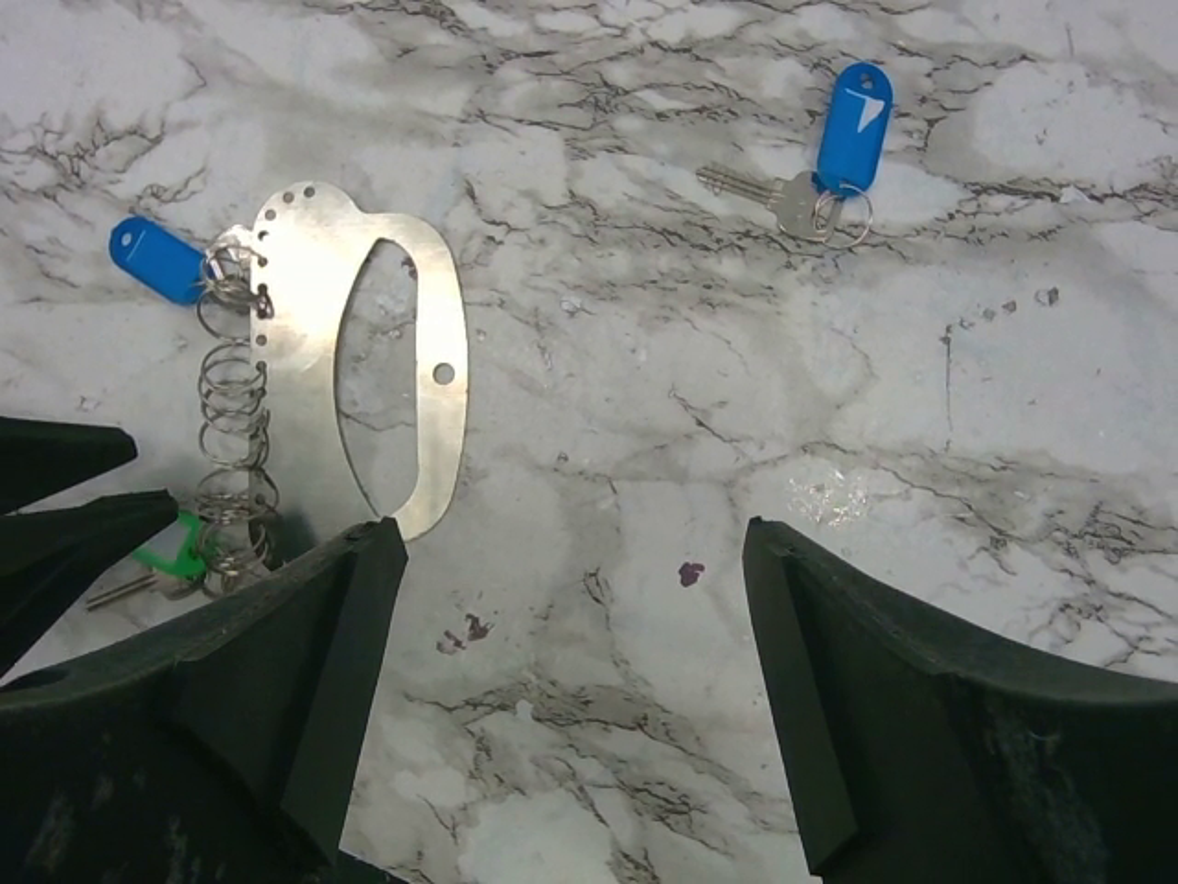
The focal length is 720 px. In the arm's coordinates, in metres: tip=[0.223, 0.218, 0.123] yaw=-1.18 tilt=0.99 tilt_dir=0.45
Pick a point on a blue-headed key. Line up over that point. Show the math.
Blue-headed key: at (860, 105)
Spot straight below the gripper: (612, 538)
Offset right in the picture: about 0.092 m
Offset up in the picture: about 0.150 m
Picture right, in the arm's axes = (cos(yaw), sin(yaw)) = (cos(-1.18), sin(-1.18)) = (0.381, -0.925)
Picture up, in the arm's axes = (-sin(yaw), cos(yaw)) = (0.925, 0.381)
Move = offset right * picture right + offset up * picture up = 0.092 * (0.381, -0.925) + 0.150 * (0.925, 0.381) = (0.174, -0.028) m
Goal = tip + move = (0.223, 0.218) + (0.174, -0.028) = (0.397, 0.190) m
Length of the move = sqrt(0.174^2 + (-0.028)^2) = 0.176 m
Lined up to begin with (within 0.02 m)? 0.176 >= 0.02, so no
